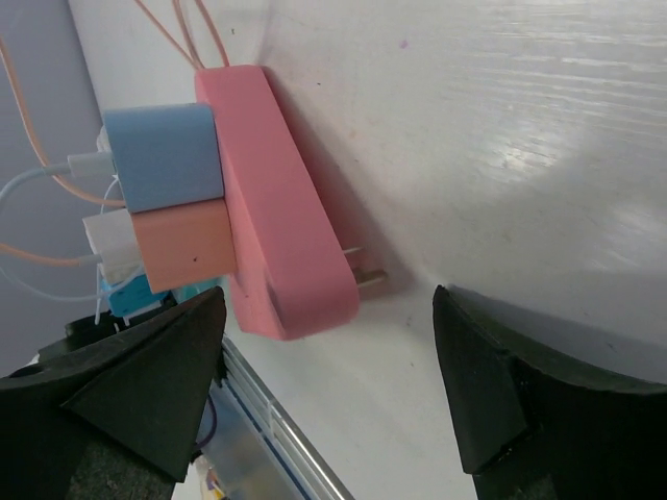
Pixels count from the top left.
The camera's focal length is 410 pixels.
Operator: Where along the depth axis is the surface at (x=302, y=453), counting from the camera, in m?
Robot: roughly 0.336 m
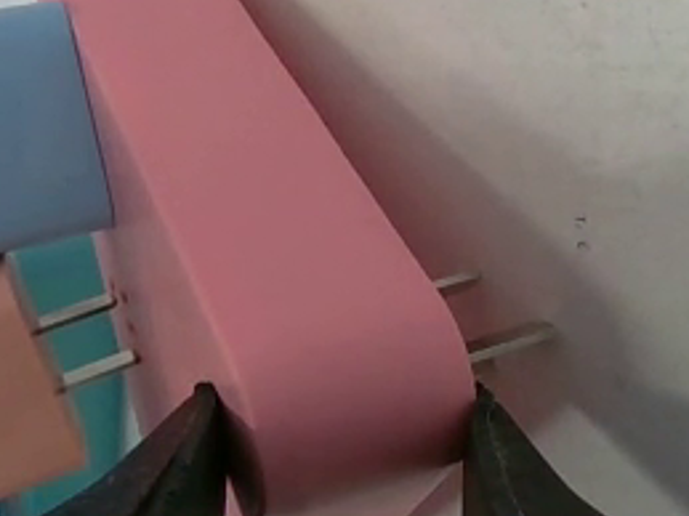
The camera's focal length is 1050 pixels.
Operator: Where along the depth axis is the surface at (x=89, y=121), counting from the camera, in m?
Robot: roughly 0.182 m
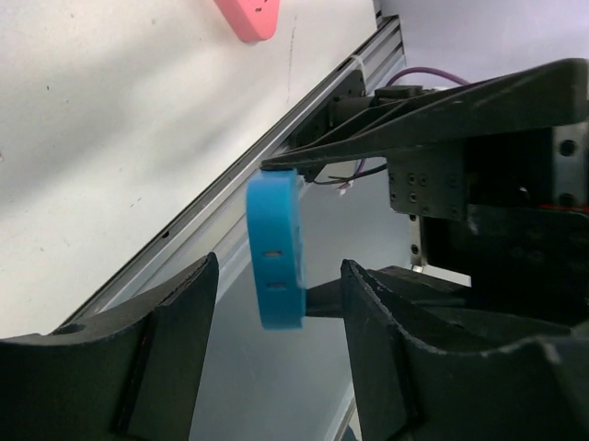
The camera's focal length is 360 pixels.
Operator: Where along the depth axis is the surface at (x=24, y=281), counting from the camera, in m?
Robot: roughly 0.229 m
